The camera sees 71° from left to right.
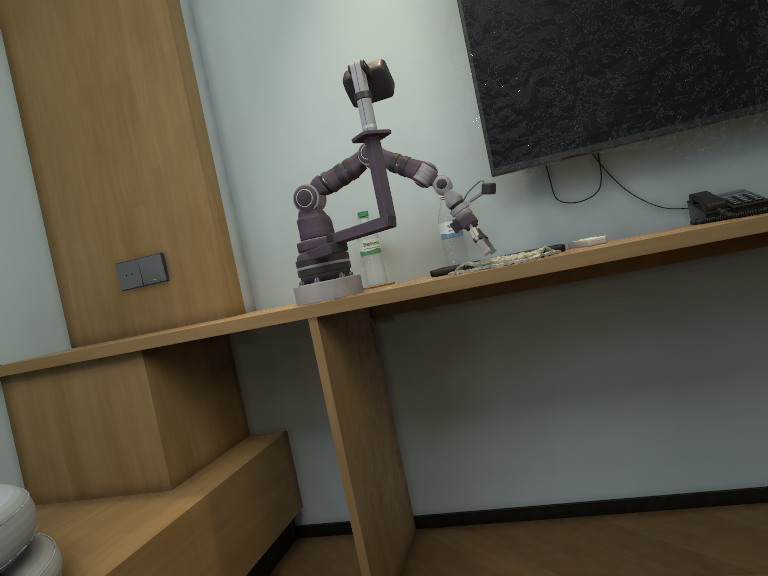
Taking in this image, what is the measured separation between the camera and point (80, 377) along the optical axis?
141.8cm

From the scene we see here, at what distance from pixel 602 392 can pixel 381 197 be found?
89.1 centimetres

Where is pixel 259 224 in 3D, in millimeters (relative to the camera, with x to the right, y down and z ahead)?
(-393, -201, 1708)

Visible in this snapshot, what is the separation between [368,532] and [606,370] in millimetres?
767

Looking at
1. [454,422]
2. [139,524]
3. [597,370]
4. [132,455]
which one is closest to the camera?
[139,524]

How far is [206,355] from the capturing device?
1.625m

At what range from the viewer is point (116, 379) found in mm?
1390

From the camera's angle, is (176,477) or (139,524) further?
(176,477)

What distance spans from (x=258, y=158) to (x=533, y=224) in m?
0.861

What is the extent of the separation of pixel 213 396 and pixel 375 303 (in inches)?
28.50

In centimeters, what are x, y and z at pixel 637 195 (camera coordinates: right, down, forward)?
(67.3, -24.5, 143.5)

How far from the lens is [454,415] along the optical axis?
1602mm

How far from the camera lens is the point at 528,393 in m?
1.545

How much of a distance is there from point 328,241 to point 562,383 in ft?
2.605

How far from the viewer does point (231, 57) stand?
5.536 feet

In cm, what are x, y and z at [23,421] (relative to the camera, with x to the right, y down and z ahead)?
(-98.4, 36.4, 147.6)

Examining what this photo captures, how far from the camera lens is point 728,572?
1174mm

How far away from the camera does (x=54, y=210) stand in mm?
1704

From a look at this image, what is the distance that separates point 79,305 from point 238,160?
68.0 centimetres

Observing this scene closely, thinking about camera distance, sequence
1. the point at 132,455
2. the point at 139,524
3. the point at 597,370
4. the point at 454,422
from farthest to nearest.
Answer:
the point at 454,422, the point at 597,370, the point at 132,455, the point at 139,524

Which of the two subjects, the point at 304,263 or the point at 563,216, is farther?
the point at 563,216

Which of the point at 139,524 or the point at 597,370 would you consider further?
the point at 597,370

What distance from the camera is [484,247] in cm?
115.5
